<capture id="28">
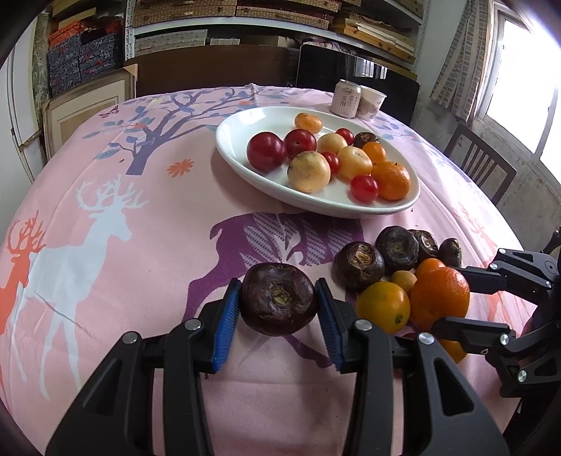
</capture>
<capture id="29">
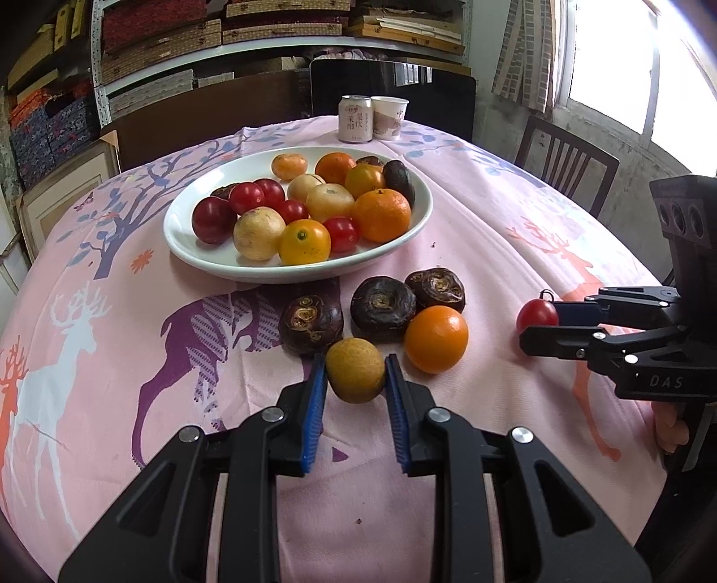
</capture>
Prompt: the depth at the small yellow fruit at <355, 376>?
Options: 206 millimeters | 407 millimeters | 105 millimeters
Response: 105 millimeters

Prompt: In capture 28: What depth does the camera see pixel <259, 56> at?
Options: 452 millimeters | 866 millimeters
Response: 866 millimeters

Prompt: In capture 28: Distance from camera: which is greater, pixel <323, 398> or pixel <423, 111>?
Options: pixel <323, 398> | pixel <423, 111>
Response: pixel <423, 111>

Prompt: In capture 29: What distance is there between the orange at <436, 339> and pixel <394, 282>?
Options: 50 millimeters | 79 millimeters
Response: 50 millimeters

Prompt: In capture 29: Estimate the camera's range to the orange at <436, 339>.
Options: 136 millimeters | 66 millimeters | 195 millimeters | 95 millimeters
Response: 136 millimeters

